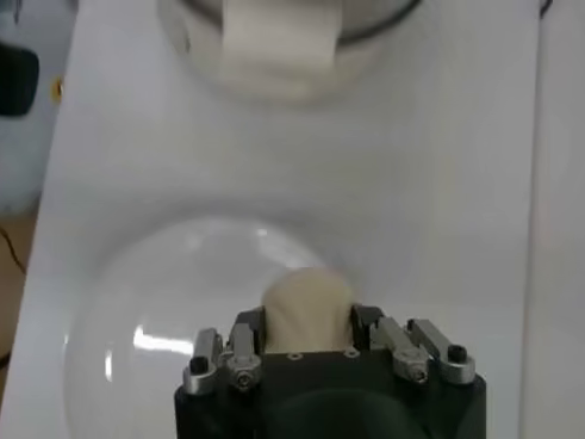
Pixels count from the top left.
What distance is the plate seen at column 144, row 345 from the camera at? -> about 420 mm
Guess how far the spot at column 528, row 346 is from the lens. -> about 501 mm
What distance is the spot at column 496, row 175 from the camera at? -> about 530 mm
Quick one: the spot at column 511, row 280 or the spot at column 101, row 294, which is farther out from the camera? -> the spot at column 511, row 280
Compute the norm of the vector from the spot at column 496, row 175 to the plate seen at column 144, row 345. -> about 489 mm
